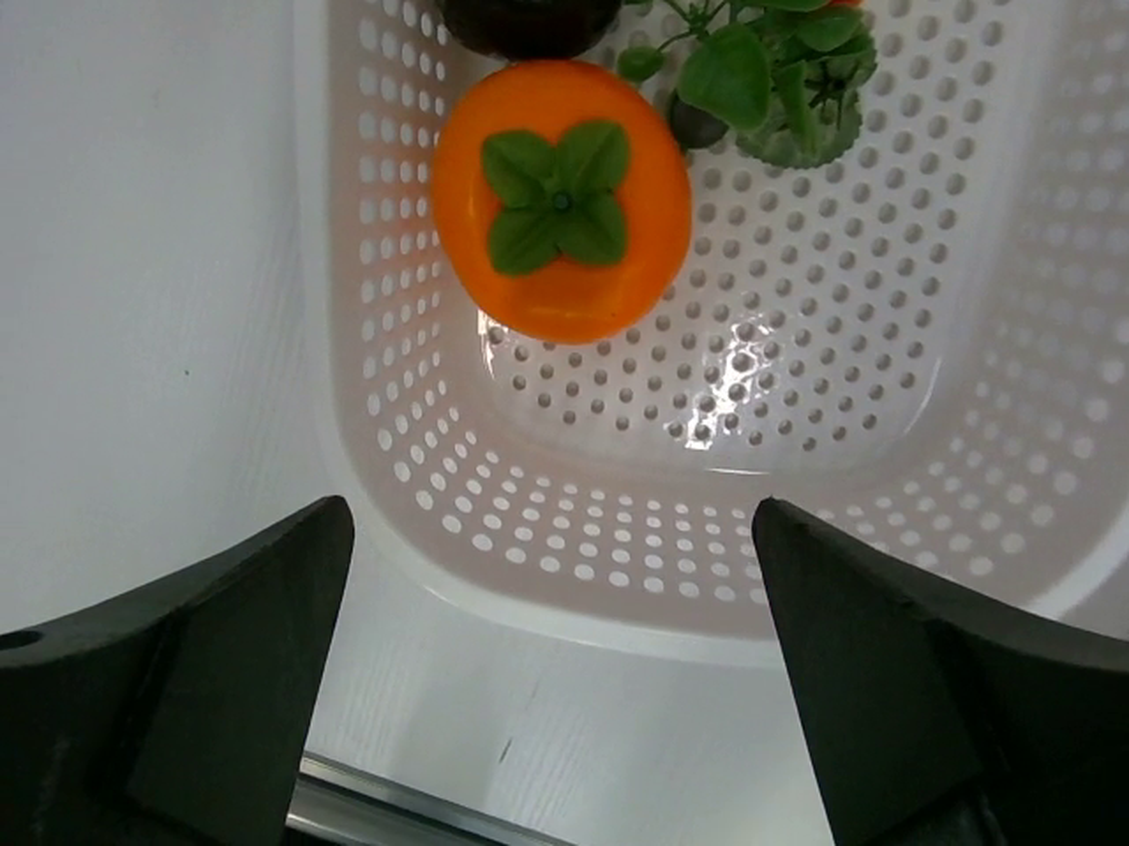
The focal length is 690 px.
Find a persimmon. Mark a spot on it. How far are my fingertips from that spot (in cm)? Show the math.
Where the fingertips would meet: pixel (558, 518), depth ~ 14.9 cm
Persimmon: pixel (570, 300), depth ~ 20.7 cm
Ahead = object depth - fingertip depth = 20.7 - 14.9 = 5.8 cm
Right of the fingertips ~ 0.3 cm
Down from the fingertips ~ -5.8 cm
Total distance = sqrt(ahead**2 + right**2 + down**2) = sqrt(5.8**2 + 0.3**2 + (-5.8)**2) = 8.2 cm
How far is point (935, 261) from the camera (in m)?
0.250
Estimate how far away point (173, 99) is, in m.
0.258
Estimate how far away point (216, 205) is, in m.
0.268
